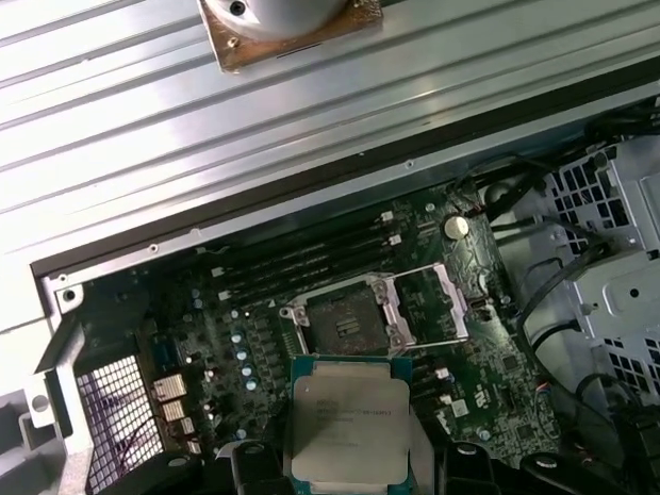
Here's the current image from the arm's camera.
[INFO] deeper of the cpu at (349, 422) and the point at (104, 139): point at (104, 139)
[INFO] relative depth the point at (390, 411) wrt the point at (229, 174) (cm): -24
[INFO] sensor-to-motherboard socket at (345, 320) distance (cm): 36
